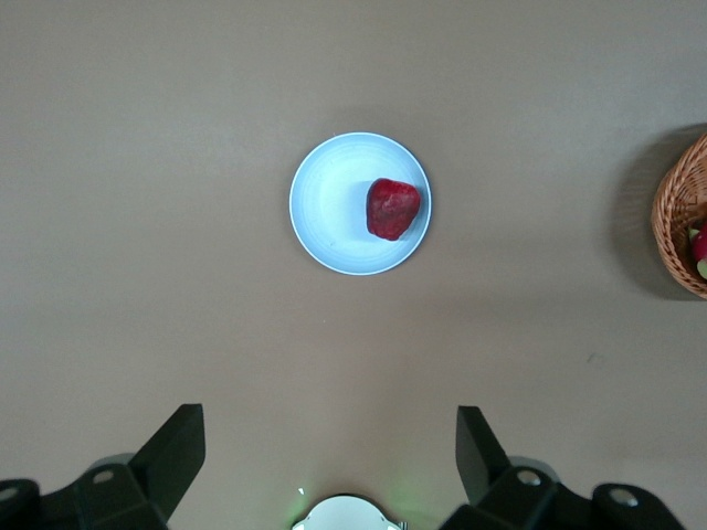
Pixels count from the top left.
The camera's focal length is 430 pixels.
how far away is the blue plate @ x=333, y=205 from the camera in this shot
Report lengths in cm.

62.6 cm or so.

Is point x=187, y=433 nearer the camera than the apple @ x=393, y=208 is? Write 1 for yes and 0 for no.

1

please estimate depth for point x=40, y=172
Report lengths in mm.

Its depth is about 639 mm.

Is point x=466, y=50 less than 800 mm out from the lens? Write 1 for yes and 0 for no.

1

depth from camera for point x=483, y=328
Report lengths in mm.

It's roughly 654 mm from the lens.

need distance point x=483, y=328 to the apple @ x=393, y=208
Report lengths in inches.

The distance is about 9.4 in.

